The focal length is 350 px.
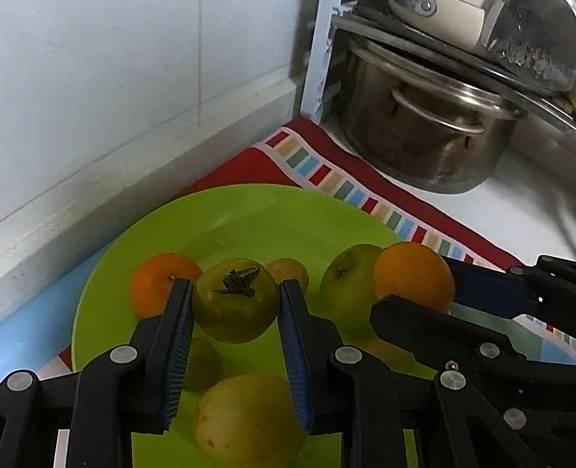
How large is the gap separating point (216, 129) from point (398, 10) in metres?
0.203

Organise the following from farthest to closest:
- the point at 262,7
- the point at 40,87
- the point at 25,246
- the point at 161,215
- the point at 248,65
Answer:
the point at 248,65 → the point at 262,7 → the point at 161,215 → the point at 25,246 → the point at 40,87

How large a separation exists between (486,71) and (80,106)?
0.951 feet

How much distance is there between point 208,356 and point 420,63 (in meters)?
0.261

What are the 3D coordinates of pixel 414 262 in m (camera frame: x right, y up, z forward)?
(0.051, -0.012, 0.134)

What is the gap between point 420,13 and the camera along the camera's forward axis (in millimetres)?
242

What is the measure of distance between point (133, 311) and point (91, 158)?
0.095 metres

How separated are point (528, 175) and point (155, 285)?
0.464 meters

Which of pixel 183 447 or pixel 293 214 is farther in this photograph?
pixel 293 214

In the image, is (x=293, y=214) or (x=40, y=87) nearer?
(x=40, y=87)

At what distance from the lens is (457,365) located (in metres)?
0.096

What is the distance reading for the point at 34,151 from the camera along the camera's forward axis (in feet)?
0.475

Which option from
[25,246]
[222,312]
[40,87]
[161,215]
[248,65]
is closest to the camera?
[222,312]

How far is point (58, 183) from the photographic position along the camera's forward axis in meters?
0.171

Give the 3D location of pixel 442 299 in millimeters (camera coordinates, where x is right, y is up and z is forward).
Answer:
(62, -27, 130)

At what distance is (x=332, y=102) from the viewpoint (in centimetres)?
34.8

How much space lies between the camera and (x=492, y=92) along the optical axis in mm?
235

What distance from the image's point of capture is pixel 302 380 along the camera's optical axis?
7.8cm

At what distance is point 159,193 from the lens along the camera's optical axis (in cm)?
23.1

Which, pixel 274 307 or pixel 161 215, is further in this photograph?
pixel 161 215

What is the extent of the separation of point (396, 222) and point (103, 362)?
0.839ft

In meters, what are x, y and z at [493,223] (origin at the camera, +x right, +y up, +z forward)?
(0.207, 0.005, 0.308)

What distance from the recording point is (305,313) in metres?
0.100
